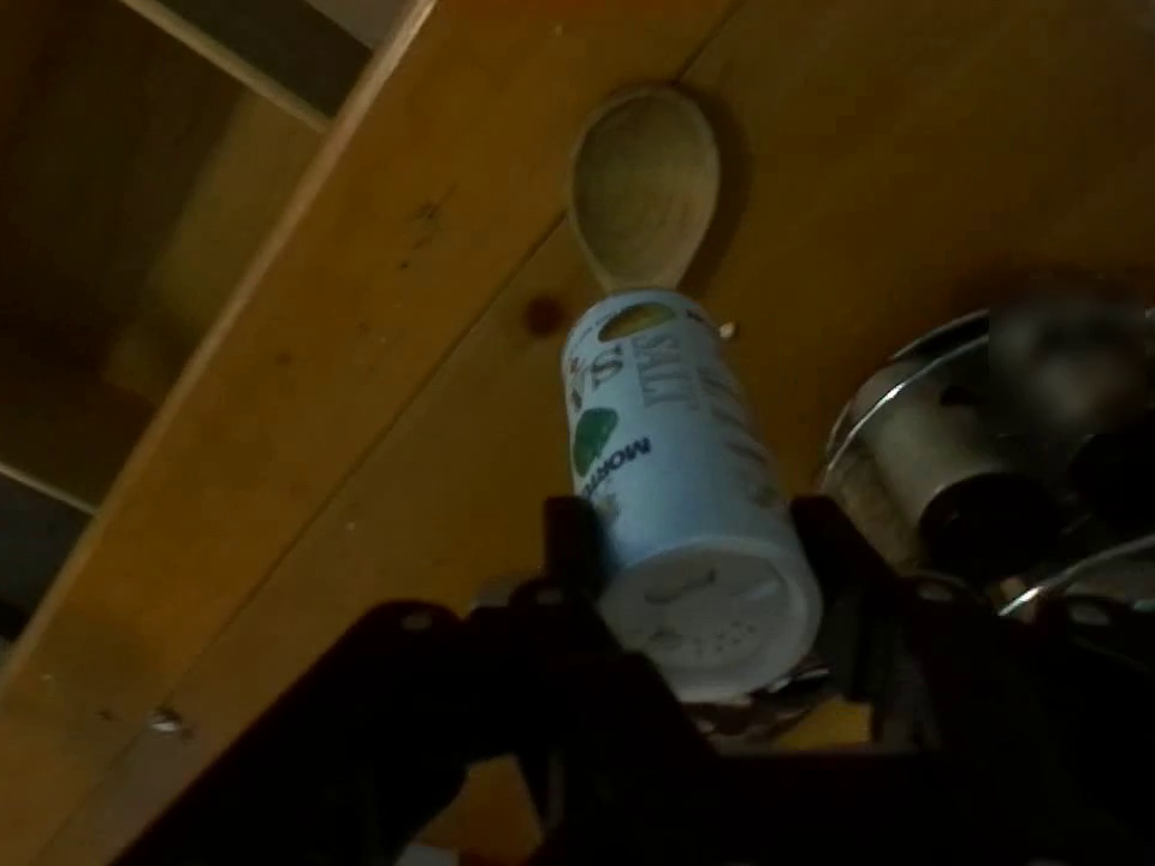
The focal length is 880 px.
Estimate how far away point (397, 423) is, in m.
0.408
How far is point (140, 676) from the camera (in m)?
0.529
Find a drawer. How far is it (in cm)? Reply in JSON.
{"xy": [143, 215], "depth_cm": 61.5}
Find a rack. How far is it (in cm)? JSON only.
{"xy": [889, 391], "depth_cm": 36.0}
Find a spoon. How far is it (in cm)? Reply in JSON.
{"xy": [647, 187], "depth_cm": 33.2}
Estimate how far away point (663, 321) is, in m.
0.191
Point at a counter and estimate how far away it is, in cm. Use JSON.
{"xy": [324, 531], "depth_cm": 45.1}
